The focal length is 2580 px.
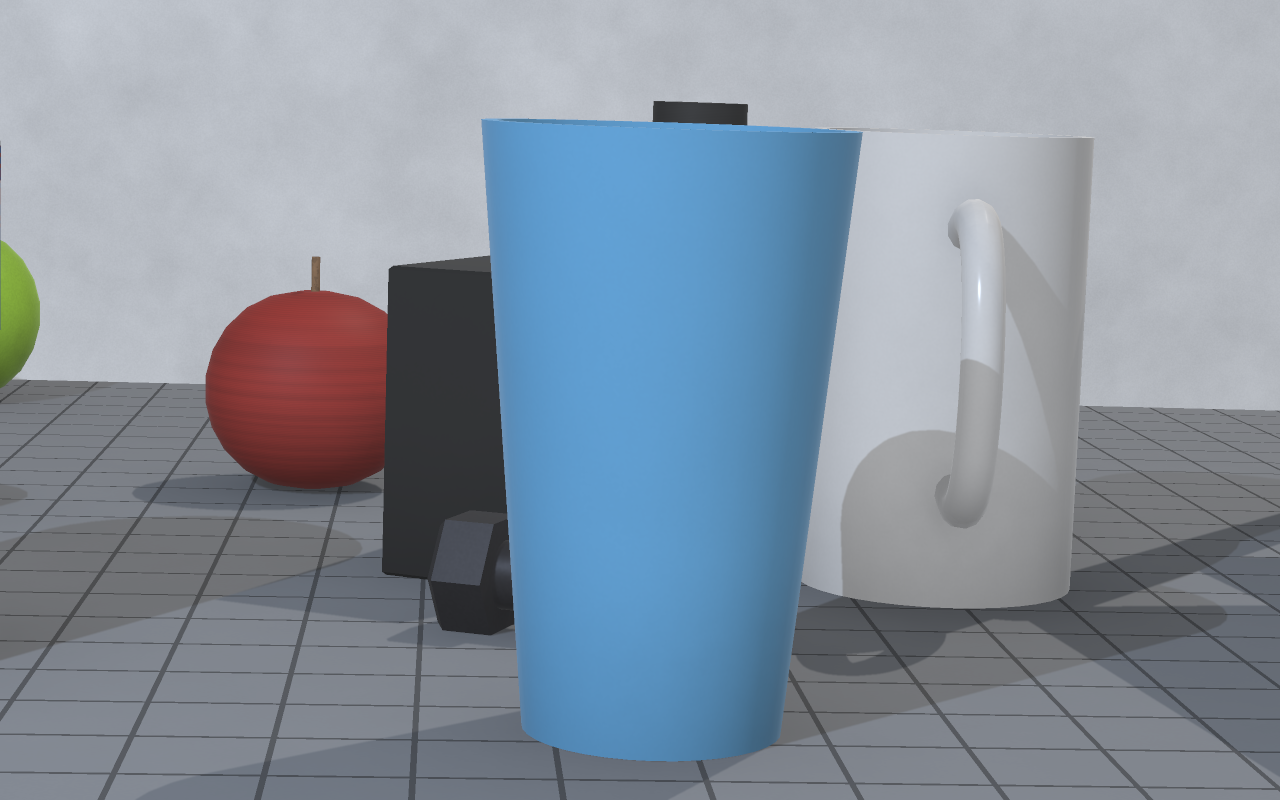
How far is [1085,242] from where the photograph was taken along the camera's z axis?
0.63 metres

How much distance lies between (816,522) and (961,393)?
0.234ft

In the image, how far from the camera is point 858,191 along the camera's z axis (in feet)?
2.02

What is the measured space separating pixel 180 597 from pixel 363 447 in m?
0.15

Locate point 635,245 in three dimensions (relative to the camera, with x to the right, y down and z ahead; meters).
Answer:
(-0.001, -0.027, 0.451)

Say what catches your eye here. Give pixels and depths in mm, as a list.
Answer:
- mug (907,372): 614 mm

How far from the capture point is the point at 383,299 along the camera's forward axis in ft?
3.97

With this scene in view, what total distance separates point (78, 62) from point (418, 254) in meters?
0.18

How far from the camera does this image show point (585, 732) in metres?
0.47

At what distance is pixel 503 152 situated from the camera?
46.4cm

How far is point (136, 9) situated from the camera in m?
1.19

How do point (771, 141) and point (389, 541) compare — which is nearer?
point (771, 141)

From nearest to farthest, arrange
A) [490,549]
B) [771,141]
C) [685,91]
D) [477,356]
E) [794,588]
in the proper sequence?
[771,141]
[794,588]
[490,549]
[477,356]
[685,91]

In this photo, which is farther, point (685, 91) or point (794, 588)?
point (685, 91)

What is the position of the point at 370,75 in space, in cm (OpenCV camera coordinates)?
(-12.5, -15.0, 119.6)

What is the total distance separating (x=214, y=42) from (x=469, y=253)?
15.2 cm

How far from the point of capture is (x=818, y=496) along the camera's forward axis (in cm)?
63.5

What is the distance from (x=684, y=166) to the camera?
44.7 cm
